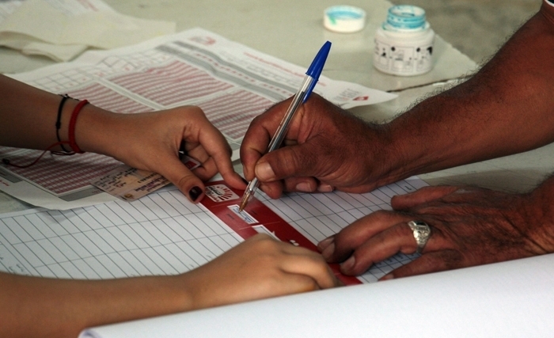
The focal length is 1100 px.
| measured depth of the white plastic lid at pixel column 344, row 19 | 1203 mm. |
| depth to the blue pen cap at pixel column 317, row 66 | 868 mm. |
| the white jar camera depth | 1094 mm. |
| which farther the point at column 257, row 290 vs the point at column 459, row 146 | The point at column 459, row 146. |
